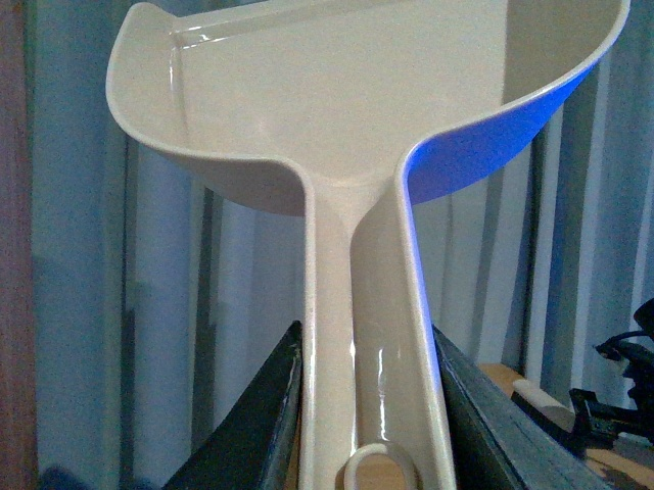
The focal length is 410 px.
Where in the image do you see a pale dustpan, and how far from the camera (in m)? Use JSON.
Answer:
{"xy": [337, 102], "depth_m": 0.203}

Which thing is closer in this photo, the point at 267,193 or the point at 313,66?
the point at 267,193

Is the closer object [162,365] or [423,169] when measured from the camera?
[423,169]

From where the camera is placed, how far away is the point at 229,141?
0.210 metres

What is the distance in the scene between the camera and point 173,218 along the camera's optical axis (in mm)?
635

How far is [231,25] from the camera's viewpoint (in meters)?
0.232

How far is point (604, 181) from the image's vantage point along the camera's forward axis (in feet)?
2.512

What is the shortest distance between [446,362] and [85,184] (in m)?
0.650

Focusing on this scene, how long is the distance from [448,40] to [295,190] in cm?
13.6

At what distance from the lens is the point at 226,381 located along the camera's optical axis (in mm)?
688

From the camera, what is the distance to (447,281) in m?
0.805

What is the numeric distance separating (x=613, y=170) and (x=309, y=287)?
0.884m

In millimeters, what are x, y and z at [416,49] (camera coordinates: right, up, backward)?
(45, 101, -202)

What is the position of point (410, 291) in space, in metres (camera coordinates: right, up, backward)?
(0.017, -0.008, -0.085)

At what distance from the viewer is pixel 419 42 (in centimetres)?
20.3

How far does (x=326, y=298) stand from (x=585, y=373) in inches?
35.26

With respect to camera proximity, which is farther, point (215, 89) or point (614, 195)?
point (614, 195)

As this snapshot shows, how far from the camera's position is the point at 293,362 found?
79mm
